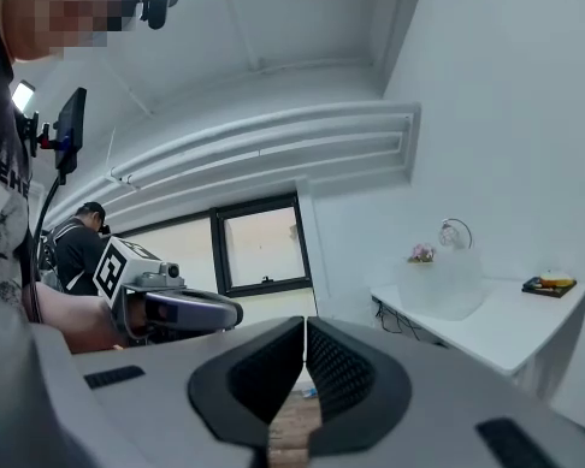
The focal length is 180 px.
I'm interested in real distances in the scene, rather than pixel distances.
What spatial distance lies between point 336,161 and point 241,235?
1.18 meters

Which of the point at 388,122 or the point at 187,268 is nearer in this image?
the point at 388,122

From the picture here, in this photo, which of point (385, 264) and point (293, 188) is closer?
point (385, 264)

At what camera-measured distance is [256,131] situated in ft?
4.08

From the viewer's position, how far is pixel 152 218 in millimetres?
1814

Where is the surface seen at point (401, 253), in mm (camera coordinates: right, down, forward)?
(905, 165, 1365)

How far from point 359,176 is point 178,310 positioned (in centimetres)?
162.9

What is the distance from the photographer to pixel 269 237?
1809 mm

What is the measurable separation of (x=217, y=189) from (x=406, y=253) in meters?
1.77

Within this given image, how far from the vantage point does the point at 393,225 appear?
1.41 m

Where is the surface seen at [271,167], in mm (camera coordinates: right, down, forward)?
(-196, -605, 1603)

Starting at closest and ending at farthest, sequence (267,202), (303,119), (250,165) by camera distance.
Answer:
(303,119), (250,165), (267,202)

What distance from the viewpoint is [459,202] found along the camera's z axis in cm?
88.2

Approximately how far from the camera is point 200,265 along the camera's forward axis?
6.064 ft

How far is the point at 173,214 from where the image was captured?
73.11 inches

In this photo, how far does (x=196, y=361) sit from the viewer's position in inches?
2.06

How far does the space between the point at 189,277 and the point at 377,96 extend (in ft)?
9.05

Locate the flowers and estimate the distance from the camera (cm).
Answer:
[420,254], 74.6 cm
